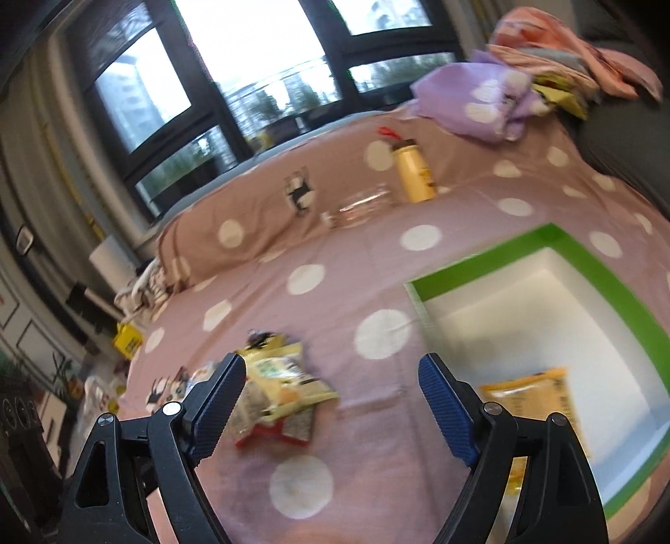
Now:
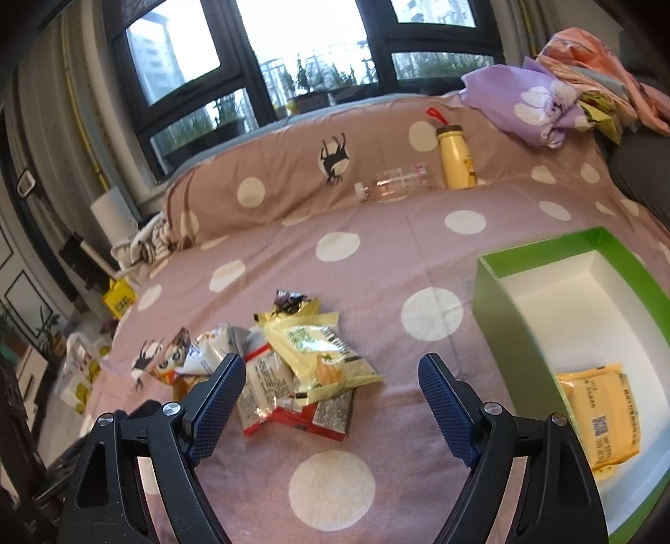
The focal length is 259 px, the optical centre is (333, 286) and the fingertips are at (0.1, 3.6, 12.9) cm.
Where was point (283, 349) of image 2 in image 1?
[256, 378]
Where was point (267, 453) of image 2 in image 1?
[252, 460]
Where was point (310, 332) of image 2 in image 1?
[273, 363]
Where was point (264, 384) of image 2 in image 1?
[249, 406]
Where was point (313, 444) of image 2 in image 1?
[284, 451]
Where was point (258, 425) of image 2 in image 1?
[244, 438]
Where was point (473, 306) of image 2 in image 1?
[420, 323]
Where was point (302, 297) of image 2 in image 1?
[268, 334]
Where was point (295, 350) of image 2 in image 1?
[263, 378]
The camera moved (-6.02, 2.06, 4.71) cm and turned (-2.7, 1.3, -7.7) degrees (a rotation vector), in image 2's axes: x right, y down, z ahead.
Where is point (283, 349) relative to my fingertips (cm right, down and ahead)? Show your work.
In image 1: (256, 378)
Lens distortion: too large to triangulate
Depth by eye ≈ 21.6 cm
Right of the camera ≈ -4.3 cm
Down from the camera ≈ 5.5 cm
From the fingertips = (right, down, depth) − fingertips = (-4.3, 5.5, 21.6) − (0.1, 3.6, 12.9) = (-4.4, 1.9, 8.7) cm
Between the fingers? no
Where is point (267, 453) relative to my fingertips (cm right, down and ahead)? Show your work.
In image 1: (252, 460)
Lens distortion: too large to triangulate
Depth by eye ≈ 18.8 cm
Right of the camera ≈ -5.8 cm
Down from the camera ≈ 14.7 cm
From the fingertips = (right, down, depth) − fingertips = (-5.8, 14.7, 18.8) − (0.1, 3.6, 12.9) = (-5.9, 11.1, 5.9) cm
Between the fingers? no
